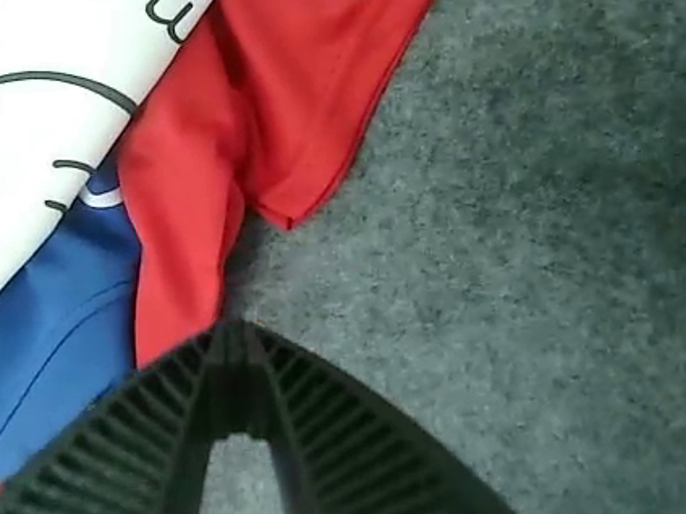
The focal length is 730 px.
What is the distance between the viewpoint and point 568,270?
250 mm

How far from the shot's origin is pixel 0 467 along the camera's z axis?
8.69 inches

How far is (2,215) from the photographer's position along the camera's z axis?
0.683 ft

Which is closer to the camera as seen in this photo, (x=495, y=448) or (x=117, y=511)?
(x=117, y=511)

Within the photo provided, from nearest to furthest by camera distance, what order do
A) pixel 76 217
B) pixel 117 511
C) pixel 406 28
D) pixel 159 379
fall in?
pixel 117 511 < pixel 159 379 < pixel 76 217 < pixel 406 28

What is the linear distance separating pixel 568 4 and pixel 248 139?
0.116 metres

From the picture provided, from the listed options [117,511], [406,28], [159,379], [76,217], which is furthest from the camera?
[406,28]

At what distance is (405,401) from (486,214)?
2.73 inches

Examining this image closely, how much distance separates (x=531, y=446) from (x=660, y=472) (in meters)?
0.041

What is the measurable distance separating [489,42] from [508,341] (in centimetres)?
10.1

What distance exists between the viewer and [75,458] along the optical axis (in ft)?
0.309

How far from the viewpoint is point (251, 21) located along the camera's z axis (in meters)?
0.235

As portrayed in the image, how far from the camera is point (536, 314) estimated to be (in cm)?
25.1

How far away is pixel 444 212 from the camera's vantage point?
0.827 feet

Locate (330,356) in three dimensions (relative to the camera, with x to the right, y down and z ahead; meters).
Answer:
(-0.004, 0.034, 0.255)

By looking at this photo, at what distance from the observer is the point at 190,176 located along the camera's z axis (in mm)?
223

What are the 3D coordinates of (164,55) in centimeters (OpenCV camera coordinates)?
(-5.5, -6.2, 22.0)

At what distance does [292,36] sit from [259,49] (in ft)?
0.038

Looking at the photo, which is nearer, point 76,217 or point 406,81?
point 76,217

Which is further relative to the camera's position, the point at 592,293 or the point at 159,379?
the point at 592,293

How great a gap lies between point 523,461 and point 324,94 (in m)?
0.139

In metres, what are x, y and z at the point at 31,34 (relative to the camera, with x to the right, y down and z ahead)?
(-0.095, -0.068, 0.213)

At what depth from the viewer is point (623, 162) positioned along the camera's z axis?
0.812 feet
